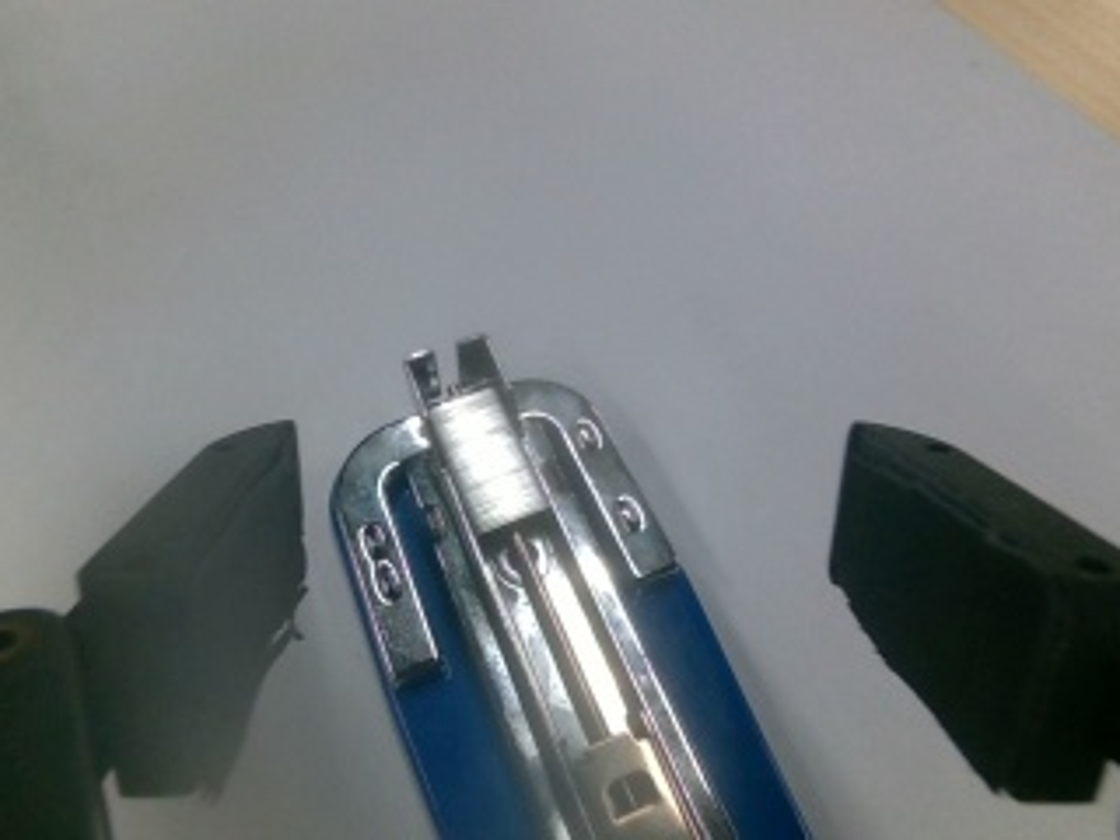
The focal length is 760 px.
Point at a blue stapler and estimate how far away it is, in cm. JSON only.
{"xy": [575, 715], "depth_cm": 10.7}
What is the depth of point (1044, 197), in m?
0.191
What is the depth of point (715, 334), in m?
0.174
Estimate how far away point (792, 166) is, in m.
0.201
